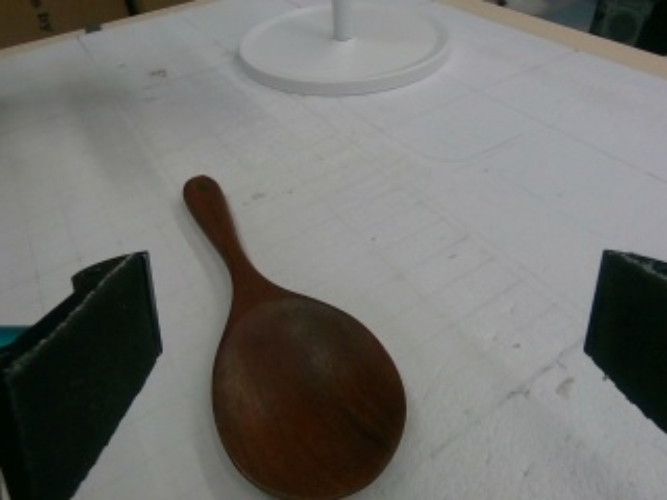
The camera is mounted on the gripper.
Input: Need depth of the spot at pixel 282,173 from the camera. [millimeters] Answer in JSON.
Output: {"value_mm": 308}
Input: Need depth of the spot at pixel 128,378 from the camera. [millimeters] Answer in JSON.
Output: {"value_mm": 82}
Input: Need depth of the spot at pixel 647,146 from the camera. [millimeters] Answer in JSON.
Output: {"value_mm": 306}
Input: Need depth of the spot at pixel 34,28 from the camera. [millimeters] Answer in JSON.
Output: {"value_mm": 1584}
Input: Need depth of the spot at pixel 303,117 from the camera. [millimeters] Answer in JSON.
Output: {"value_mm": 361}
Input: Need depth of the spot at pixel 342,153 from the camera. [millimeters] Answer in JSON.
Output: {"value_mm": 322}
